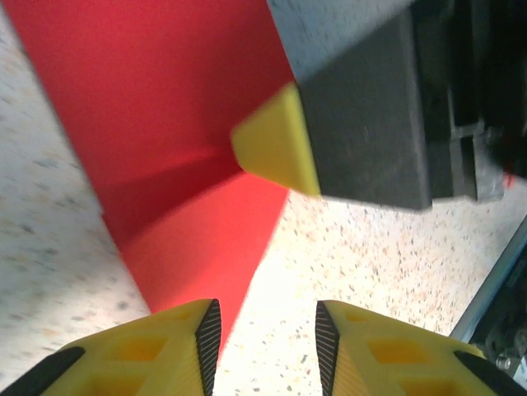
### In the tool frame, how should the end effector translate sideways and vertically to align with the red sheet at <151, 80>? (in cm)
To center the red sheet at <151, 80> on the tool axis, the gripper moves 5.5 cm to the left and 5.4 cm up.

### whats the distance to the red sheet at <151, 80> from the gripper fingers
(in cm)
The separation between the fingertips and the red sheet at <151, 80> measures 11.6 cm.

